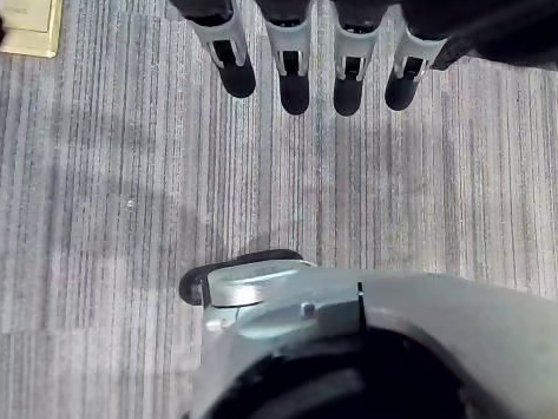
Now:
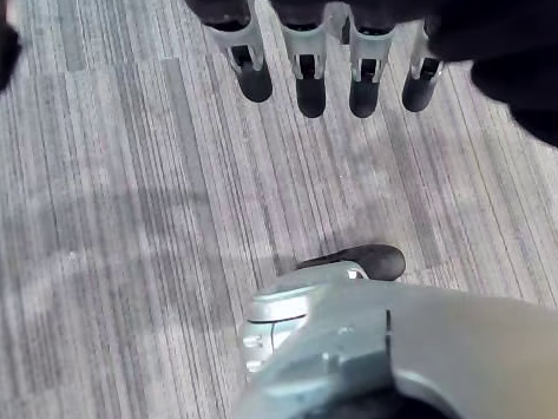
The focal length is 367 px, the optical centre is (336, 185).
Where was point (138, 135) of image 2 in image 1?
[219, 103]
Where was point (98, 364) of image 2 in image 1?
[133, 314]
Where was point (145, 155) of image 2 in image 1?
[221, 124]
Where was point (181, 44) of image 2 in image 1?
hidden
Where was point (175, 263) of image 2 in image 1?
[226, 235]
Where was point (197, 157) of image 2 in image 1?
[268, 140]
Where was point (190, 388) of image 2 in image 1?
hidden
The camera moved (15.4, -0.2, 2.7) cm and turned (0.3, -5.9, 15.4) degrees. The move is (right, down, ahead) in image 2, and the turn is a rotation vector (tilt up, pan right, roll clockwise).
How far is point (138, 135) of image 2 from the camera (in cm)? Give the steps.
In image 1: (219, 103)
Lens distortion: small
Corrected for the turn = (219, 103) rotated by (-0.3, 5.9, -15.4) degrees = (243, 135)
Shift in x = 243 - 138 = 105 px
Pixels from centre = 243 - 336 = -93 px
Depth = (focal length * move right - pixels from centre * move ahead) / shift = (367 * 15.4 - (-93) * 2.7) / 105 = (5651.8 - (-251.1)) / 105 = 5902.9 / 105 = 56.2 cm
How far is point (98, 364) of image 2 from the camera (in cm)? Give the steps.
In image 1: (133, 314)
Lens distortion: small
Corrected for the turn = (133, 314) rotated by (-0.3, 5.9, -15.4) degrees = (218, 353)
Shift in x = 218 - 98 = 120 px
Pixels from centre = 218 - 336 = -118 px
Depth = (focal length * move right - pixels from centre * move ahead) / shift = (367 * 15.4 - (-118) * 2.7) / 120 = (5651.8 - (-318.6)) / 120 = 5970.4 / 120 = 49.8 cm
